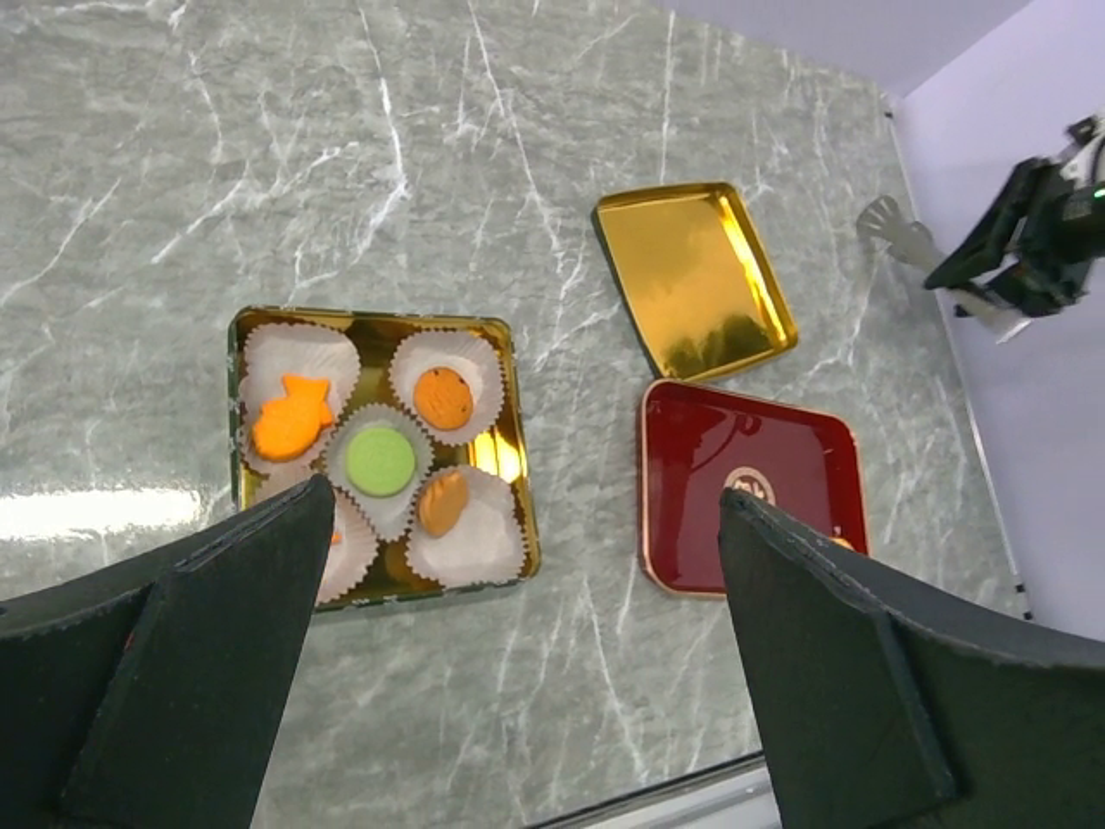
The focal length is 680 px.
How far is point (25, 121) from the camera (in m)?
0.394
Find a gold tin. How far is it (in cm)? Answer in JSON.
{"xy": [684, 251], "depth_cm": 61.1}
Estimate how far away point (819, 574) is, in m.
0.096
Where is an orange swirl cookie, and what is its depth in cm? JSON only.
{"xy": [442, 396], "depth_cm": 45.4}
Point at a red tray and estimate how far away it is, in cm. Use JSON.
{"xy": [708, 439], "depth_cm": 56.3}
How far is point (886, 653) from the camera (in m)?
0.076
